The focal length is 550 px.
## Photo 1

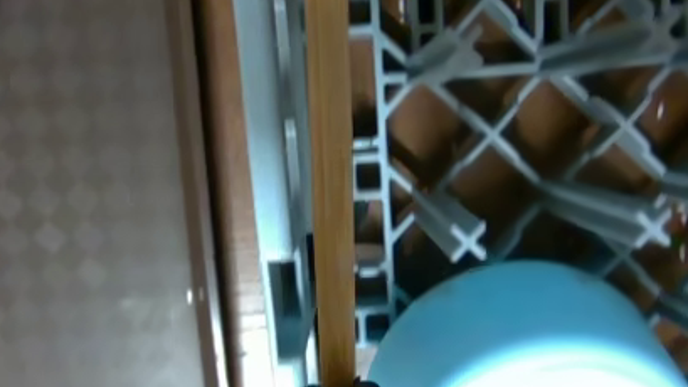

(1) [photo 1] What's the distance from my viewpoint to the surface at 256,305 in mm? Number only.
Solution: 251
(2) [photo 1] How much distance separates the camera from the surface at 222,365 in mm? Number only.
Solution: 249
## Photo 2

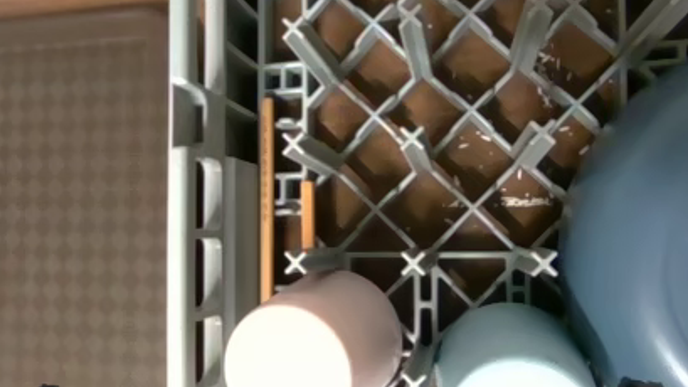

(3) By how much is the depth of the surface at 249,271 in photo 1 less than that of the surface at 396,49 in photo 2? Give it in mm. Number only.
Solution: 67
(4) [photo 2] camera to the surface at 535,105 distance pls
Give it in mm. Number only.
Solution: 305
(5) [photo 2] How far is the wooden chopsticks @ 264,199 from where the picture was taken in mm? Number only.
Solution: 321
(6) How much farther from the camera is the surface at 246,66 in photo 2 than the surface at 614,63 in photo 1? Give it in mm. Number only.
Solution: 149
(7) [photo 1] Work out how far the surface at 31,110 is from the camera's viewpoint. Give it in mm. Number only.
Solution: 239
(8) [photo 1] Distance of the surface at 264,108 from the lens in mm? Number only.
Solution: 143
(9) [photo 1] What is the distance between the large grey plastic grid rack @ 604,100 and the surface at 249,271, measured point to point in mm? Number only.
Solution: 171
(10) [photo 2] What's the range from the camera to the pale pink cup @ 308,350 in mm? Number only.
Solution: 220
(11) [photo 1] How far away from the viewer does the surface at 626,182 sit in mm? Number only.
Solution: 244
